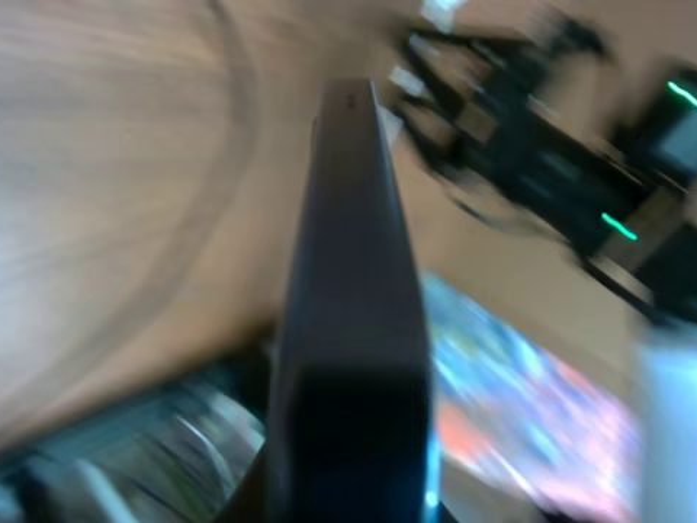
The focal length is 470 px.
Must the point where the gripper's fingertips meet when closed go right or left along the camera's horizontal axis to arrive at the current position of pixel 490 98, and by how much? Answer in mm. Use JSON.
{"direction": "right", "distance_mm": 97}

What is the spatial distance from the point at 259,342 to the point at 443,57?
41.0 cm

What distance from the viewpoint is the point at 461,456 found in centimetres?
103.6

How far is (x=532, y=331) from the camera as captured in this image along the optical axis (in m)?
0.930

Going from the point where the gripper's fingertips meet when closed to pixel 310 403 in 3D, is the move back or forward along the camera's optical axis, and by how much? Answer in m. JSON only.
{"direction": "back", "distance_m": 0.045}

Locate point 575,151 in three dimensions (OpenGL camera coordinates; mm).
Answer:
(154, 74, -330)

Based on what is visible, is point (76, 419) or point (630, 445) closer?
point (630, 445)

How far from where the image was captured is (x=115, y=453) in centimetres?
45.8

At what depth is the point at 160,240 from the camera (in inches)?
15.15

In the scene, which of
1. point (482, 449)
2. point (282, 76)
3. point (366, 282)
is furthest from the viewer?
point (482, 449)

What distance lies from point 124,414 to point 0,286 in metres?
0.194

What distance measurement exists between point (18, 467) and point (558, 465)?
944 millimetres

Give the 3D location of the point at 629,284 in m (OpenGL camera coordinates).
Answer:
(0.181, -0.015, -0.316)

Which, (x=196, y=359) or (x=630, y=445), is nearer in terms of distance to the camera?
(x=630, y=445)

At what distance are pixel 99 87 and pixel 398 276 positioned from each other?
29.3 centimetres

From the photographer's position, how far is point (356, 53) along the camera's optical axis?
0.448m

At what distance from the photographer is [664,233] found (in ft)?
1.006

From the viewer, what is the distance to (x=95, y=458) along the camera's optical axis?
1.434 feet

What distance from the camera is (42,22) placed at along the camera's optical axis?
0.242 metres

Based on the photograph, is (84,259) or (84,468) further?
(84,468)

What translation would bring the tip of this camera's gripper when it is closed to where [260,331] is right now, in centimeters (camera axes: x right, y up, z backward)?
(-10.4, -5.5, -49.3)

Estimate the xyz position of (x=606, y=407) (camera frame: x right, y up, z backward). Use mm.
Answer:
(467, -265, -882)

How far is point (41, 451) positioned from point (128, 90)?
315 millimetres

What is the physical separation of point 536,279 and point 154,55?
30.84 inches

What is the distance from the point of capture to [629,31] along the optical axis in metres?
0.731

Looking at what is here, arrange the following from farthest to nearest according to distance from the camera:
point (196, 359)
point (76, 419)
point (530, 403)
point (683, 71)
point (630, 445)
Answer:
point (530, 403) → point (196, 359) → point (76, 419) → point (630, 445) → point (683, 71)

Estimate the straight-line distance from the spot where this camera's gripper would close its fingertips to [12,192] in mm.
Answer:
279
